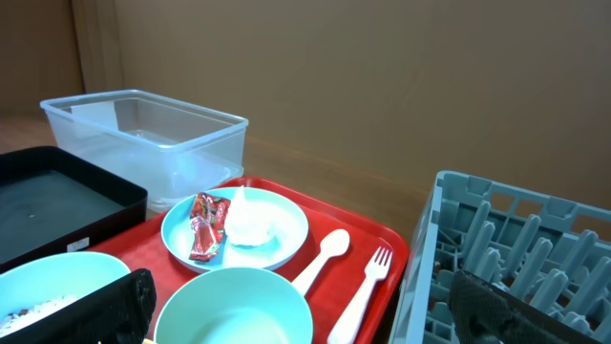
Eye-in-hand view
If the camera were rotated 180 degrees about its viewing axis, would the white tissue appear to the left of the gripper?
No
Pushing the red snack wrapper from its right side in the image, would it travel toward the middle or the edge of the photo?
The edge
